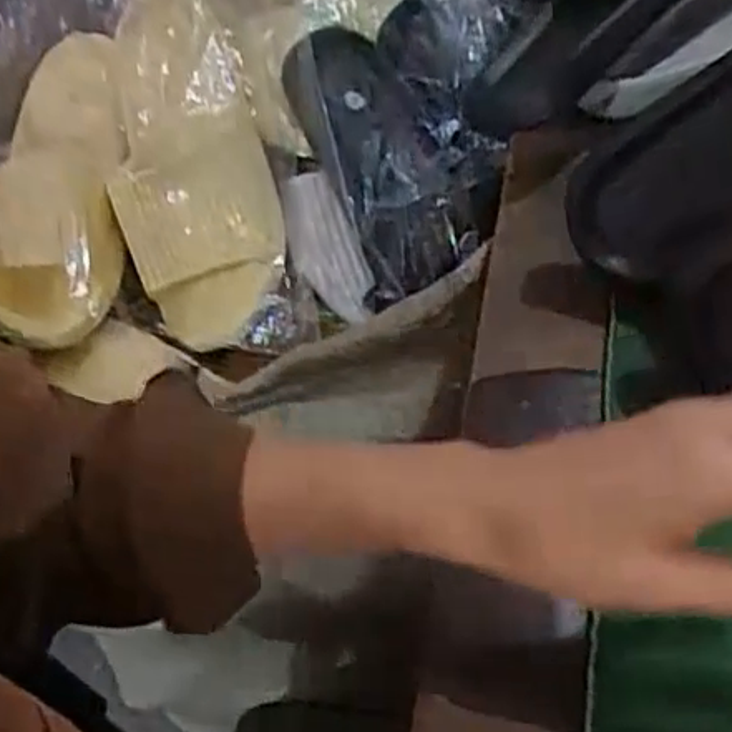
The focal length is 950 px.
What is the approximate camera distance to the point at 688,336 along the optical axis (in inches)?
19.79

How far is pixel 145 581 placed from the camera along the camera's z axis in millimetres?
396

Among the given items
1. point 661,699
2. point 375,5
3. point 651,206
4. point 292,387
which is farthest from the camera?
point 375,5

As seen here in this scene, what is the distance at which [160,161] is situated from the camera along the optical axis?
687mm

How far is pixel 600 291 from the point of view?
51.7 cm

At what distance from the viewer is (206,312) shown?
26.34 inches

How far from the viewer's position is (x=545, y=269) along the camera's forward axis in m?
0.547

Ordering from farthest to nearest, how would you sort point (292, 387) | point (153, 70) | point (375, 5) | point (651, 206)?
1. point (375, 5)
2. point (153, 70)
3. point (292, 387)
4. point (651, 206)

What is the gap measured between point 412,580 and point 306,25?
0.408 meters

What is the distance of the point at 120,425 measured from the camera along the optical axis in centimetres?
38.2

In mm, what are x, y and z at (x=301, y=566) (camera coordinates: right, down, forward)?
(-44, 138, 647)

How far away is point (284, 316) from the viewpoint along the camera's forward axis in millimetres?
644

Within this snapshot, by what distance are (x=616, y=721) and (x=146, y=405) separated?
0.234 meters

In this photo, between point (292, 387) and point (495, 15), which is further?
point (495, 15)

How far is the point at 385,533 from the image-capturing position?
1.128 ft

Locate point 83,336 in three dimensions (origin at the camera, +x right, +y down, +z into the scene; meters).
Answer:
(-0.195, -0.021, 0.650)

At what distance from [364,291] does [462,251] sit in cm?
8.7

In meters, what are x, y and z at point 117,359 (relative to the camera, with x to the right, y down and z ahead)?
(-0.180, -0.005, 0.681)

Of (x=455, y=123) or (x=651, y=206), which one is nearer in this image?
(x=651, y=206)

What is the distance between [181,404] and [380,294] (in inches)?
10.43

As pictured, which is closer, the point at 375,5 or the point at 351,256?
the point at 351,256

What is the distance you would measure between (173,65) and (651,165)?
1.122 ft

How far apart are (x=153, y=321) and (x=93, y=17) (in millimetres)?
257
